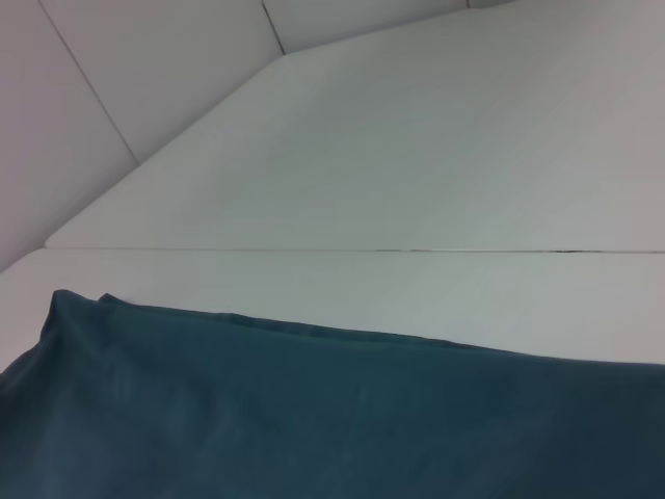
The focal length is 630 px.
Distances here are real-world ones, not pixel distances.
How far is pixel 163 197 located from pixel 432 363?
0.556 meters

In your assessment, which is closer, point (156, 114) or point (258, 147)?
point (258, 147)

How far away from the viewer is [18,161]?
87.2cm

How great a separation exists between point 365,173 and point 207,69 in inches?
23.33

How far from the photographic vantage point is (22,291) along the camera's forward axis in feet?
2.431

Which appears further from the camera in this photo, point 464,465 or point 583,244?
point 583,244

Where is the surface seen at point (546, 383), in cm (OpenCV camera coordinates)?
(10.6, 6.7, 32.3)

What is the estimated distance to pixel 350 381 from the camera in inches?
15.04

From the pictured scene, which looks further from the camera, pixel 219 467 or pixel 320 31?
pixel 320 31

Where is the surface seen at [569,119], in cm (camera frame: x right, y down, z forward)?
(20.3, -11.7, 55.7)

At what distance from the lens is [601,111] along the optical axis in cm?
54.6

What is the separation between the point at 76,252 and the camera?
782mm

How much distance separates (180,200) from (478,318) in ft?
1.649

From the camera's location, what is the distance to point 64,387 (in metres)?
0.502

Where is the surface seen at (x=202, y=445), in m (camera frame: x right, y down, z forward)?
(-0.084, 0.119, 0.390)

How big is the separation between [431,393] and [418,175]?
281mm

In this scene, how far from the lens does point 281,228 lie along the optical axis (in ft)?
1.991

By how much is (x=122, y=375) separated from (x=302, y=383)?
16.6 cm

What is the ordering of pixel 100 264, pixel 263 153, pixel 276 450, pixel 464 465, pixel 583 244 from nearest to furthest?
pixel 464 465, pixel 276 450, pixel 583 244, pixel 100 264, pixel 263 153

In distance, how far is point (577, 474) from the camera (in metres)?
0.273

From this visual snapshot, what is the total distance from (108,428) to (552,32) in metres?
0.643

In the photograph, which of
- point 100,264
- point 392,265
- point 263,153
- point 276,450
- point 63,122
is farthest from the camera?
point 63,122

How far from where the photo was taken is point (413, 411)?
342 mm
